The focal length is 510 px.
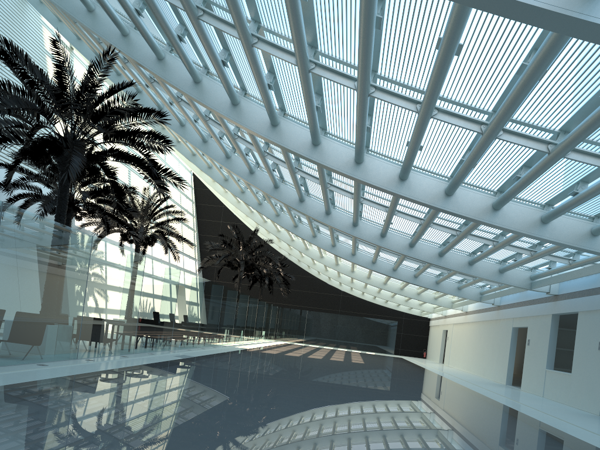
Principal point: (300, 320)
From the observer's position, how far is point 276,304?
137 ft

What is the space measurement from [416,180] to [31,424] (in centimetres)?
812

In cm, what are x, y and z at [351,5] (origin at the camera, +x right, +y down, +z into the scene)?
(61, -377, 612)

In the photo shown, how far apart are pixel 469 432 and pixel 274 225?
68.7 feet

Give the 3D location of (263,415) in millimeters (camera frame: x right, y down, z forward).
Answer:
(-516, 1340, 7202)

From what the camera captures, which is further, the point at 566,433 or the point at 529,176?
the point at 566,433

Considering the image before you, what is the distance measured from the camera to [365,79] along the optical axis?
692 centimetres

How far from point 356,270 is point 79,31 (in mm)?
17586

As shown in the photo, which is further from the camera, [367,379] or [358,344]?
[358,344]

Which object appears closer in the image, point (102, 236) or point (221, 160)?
point (221, 160)

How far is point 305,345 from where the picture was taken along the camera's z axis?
37.6m

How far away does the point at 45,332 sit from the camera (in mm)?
9570

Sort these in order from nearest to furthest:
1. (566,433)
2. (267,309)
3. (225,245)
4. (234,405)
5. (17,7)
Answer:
(234,405) < (566,433) < (17,7) < (225,245) < (267,309)

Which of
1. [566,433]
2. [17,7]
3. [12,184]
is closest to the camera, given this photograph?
[566,433]

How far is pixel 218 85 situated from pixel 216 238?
1265 inches

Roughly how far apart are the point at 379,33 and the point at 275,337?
3385cm

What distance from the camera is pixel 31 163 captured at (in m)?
16.3

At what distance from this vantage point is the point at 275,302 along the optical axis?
41.7 meters

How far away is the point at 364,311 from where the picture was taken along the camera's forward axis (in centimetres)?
4098

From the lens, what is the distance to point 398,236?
16.3m

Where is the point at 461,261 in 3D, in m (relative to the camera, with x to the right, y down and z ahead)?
(5.07, -1.85, 16.04)

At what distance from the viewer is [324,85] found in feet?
27.9

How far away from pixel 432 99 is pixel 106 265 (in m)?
8.01
